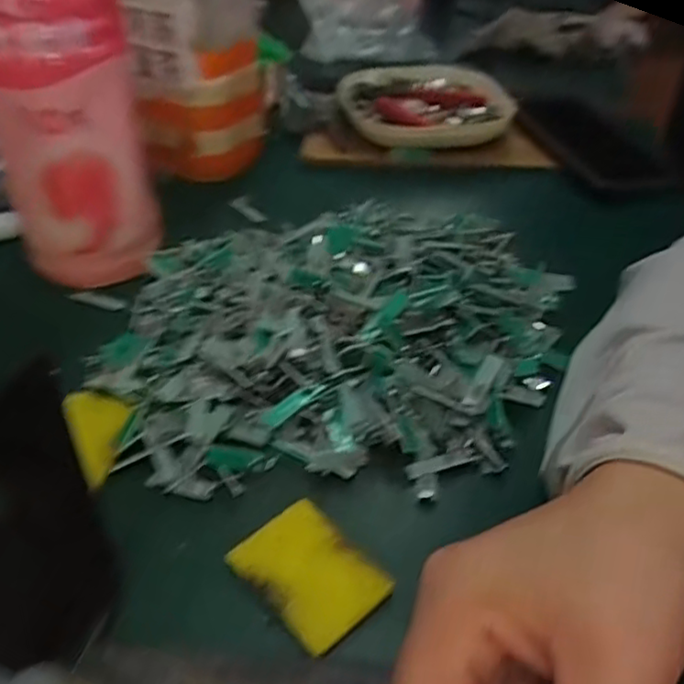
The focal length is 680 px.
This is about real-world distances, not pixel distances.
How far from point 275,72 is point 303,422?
355 mm

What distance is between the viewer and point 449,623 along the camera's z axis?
17.7 centimetres

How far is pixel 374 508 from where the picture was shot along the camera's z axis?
300 mm

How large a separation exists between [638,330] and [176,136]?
35.4cm

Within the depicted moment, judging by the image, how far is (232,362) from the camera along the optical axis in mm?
325

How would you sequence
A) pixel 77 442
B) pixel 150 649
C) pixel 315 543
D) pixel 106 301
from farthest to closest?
pixel 106 301 > pixel 77 442 > pixel 315 543 > pixel 150 649

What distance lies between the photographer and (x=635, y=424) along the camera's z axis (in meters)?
0.222

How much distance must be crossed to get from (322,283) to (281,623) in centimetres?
16.5

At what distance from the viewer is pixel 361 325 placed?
33.1 cm

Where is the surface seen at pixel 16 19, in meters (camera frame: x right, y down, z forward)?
(-0.149, -0.147, 0.309)

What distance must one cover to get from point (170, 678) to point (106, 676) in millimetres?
21

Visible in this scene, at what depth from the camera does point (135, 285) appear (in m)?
0.410

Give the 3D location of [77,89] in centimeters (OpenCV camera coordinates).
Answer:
(-13.3, -12.7, 34.2)

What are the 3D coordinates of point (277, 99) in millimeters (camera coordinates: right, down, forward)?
(-56, -208, 582)

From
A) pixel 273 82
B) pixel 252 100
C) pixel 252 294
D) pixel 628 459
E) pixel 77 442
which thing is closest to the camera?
pixel 628 459

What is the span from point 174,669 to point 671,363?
0.210m

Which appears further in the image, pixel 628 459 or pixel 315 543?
pixel 315 543

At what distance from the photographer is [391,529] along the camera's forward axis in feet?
0.960

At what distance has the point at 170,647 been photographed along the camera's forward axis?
243 millimetres

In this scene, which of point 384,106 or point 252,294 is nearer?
point 252,294

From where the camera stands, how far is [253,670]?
0.237 metres

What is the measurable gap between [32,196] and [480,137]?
1.176 ft
